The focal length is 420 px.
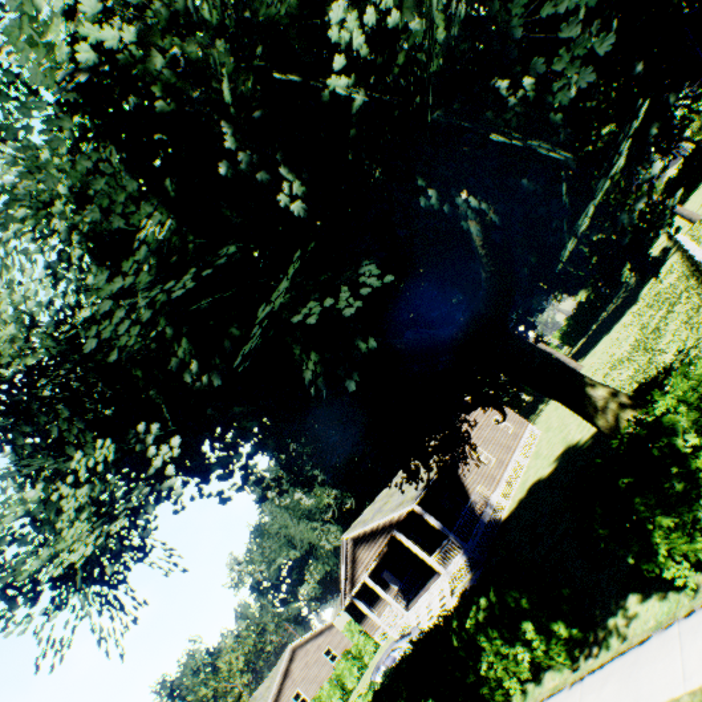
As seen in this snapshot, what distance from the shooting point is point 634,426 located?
6.17 metres

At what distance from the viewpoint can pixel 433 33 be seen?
3264mm

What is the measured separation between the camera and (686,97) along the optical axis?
6.62 meters

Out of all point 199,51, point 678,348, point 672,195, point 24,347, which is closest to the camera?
point 199,51

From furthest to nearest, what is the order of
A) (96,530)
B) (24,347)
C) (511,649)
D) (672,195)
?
(511,649)
(672,195)
(24,347)
(96,530)

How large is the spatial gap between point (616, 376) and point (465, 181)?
20918mm

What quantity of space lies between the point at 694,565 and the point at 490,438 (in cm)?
2325

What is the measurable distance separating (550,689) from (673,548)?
12.9 feet

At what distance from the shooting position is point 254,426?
234 inches

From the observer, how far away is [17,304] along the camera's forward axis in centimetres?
524

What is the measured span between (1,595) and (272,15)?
20.7ft

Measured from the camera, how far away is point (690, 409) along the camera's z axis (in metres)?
5.50

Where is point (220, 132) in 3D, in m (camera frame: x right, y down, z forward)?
(-1.31, -2.22, 4.61)

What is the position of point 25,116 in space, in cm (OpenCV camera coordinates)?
(-381, -274, 547)

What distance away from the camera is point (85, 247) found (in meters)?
5.49

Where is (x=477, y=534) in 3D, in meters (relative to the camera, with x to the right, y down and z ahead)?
(6.77, 9.80, 21.58)

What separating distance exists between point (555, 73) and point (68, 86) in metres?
5.39

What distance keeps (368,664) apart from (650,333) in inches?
1330

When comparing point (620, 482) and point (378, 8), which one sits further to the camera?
point (620, 482)

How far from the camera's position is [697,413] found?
542cm

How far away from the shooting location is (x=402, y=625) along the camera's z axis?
25.0 meters

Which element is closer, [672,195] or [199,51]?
[199,51]

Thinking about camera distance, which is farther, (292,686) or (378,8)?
(292,686)
